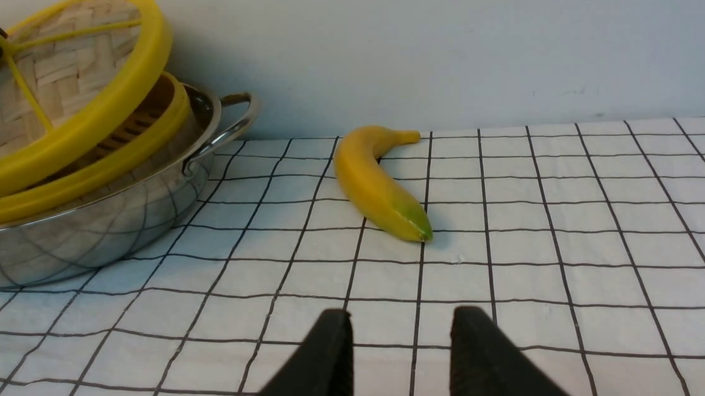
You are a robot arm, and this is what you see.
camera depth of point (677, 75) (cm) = 53.5
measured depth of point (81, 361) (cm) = 36.0
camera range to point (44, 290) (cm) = 42.9
